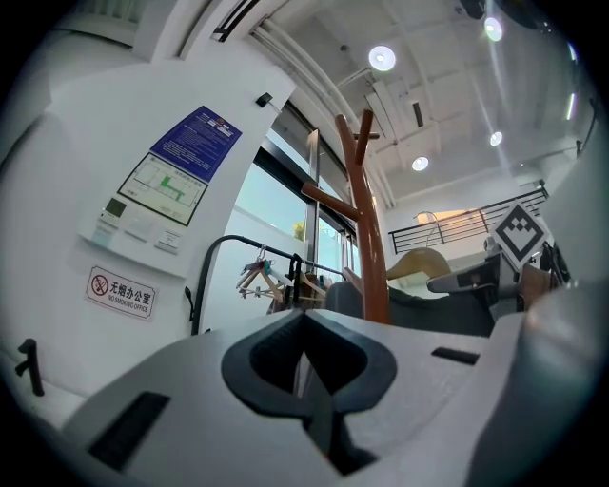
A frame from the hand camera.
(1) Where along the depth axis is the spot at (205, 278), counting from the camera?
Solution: About 453 mm.
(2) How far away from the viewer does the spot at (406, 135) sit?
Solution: About 2981 mm.
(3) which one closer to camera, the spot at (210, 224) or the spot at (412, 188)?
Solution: The spot at (210, 224).
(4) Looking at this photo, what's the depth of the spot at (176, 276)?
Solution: About 389 mm.
